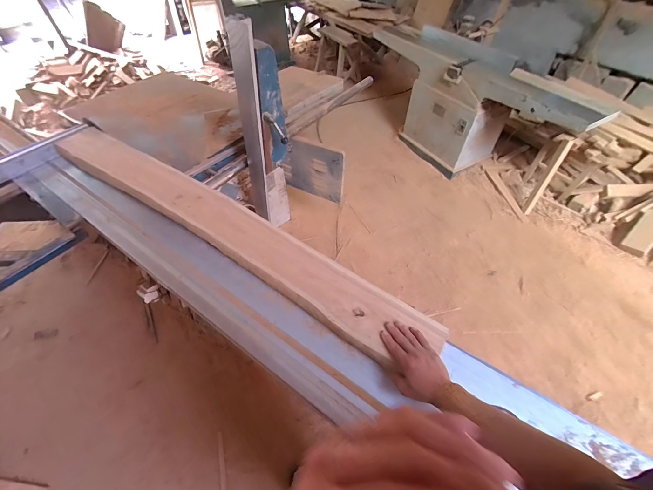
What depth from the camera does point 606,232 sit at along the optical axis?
63.24 inches

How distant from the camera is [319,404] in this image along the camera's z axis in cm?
62.5

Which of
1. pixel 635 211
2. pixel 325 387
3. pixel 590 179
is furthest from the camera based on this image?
pixel 590 179

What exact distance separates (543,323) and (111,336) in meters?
2.37

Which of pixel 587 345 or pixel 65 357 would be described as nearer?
pixel 587 345

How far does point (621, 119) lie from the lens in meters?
1.31

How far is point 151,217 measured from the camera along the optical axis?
999 mm

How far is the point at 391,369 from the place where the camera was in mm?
635

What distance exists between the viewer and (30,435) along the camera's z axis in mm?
1309

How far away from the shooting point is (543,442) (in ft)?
1.34

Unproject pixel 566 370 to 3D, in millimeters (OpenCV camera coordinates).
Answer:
(1112, 581, 1323)

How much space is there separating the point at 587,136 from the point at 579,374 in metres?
1.15

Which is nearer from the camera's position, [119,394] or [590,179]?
[119,394]

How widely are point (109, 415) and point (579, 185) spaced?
2.91 meters

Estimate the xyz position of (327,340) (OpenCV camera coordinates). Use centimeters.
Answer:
(0.3, 23.7, 71.2)

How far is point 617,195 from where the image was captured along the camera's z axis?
1637mm

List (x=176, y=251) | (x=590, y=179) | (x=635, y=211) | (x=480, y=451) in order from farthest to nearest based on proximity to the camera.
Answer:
(x=590, y=179) > (x=635, y=211) > (x=176, y=251) > (x=480, y=451)

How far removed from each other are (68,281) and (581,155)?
315.4 centimetres

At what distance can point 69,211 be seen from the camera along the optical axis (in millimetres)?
1030

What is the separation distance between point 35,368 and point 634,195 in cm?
337.0

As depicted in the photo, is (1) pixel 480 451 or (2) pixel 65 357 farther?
(2) pixel 65 357

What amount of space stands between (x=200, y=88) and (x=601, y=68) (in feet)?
8.01

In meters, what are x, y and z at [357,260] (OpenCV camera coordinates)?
(0.203, 0.104, 1.905)
